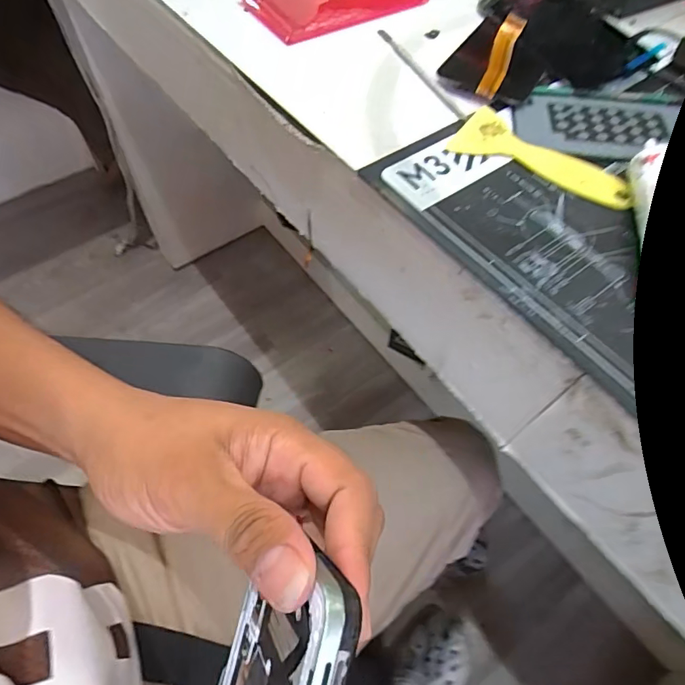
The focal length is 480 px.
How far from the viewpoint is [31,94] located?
1.105m

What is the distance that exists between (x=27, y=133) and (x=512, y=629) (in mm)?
1530

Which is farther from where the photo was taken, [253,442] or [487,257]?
[487,257]

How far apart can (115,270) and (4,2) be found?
1.870ft

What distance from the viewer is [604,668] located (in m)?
0.791

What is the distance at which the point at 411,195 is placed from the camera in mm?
306

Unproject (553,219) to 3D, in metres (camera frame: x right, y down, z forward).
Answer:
(0.131, -0.077, 0.300)

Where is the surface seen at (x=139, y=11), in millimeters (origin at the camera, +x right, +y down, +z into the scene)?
(-199, -325, 474)

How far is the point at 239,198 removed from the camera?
3.821 ft

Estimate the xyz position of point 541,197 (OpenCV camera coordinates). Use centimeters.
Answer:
(12.8, -9.3, 31.0)

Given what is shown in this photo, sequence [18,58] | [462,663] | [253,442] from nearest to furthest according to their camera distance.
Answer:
1. [253,442]
2. [462,663]
3. [18,58]

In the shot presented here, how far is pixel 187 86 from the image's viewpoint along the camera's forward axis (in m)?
0.489

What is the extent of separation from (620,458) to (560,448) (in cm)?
4.0

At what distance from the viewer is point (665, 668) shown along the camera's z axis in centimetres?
78.1

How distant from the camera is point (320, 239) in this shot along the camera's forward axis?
1.401 feet

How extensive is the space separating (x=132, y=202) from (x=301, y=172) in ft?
3.167

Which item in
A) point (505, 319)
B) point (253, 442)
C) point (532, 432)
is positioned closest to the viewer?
point (253, 442)

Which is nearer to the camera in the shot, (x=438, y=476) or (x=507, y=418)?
(x=507, y=418)

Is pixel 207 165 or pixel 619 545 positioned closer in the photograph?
pixel 619 545

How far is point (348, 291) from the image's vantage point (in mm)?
1101

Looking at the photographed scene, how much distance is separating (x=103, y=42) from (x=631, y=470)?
90.9cm

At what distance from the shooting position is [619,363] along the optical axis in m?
0.246

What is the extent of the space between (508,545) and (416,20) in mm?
878
